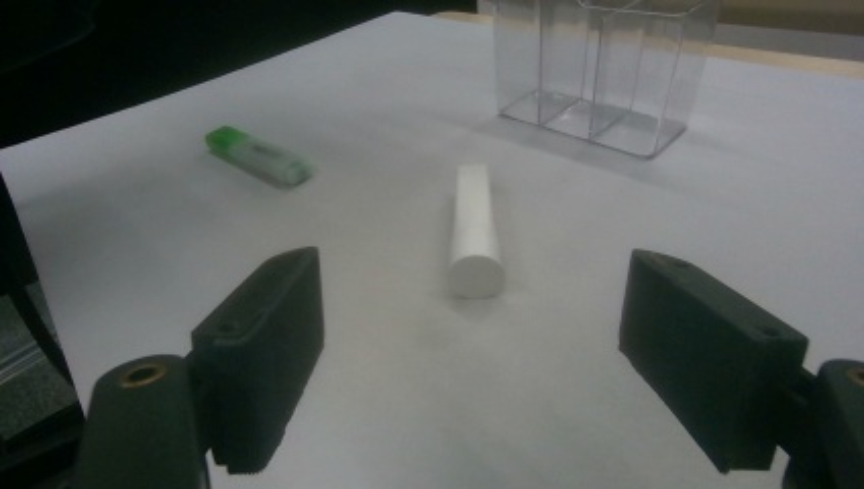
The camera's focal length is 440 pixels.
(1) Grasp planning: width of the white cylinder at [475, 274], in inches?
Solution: roughly 0.8 inches
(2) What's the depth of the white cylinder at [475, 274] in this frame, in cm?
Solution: roughly 20.2 centimetres
